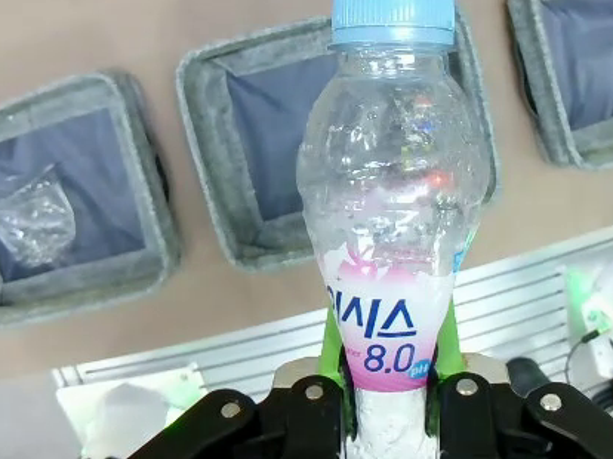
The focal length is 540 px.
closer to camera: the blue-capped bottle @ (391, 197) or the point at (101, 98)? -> Pretty sure it's the blue-capped bottle @ (391, 197).
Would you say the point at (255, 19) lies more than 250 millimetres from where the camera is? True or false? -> true
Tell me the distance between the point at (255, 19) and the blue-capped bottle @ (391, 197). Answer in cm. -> Straight line: 48.7 centimetres.
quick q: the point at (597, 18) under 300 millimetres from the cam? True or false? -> false
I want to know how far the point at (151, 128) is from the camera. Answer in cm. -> Roughly 56.1 centimetres from the viewpoint.
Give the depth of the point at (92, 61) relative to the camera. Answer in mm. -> Somewhere near 541 millimetres.
